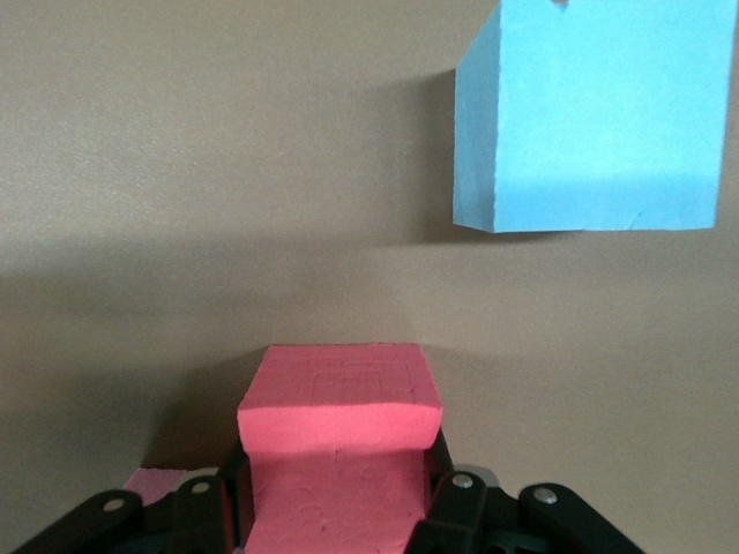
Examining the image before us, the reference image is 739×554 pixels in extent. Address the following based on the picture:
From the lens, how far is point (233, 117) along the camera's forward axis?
17.0cm

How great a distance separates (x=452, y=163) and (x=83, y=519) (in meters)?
0.157

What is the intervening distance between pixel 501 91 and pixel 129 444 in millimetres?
199

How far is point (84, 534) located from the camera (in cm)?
9.5

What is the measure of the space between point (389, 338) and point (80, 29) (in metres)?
0.166

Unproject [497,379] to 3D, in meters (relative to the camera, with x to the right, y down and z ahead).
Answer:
(0.053, 0.043, 0.189)

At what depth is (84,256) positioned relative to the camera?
0.178 m

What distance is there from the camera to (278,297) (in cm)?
18.1

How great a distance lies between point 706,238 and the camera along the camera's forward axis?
0.180 meters

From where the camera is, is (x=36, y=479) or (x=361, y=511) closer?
(x=361, y=511)

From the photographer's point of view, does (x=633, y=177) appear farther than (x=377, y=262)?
No

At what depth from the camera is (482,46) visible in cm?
13.0

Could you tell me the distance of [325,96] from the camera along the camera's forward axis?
0.557 ft

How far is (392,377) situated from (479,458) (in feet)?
0.267

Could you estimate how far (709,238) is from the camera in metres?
0.180

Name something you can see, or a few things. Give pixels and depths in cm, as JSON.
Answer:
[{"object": "loose light blue block", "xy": [589, 115], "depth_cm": 11.6}, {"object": "red block", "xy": [341, 443], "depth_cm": 12.3}]

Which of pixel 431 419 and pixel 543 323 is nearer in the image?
pixel 431 419

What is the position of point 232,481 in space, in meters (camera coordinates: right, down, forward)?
(-0.038, 0.055, 0.120)
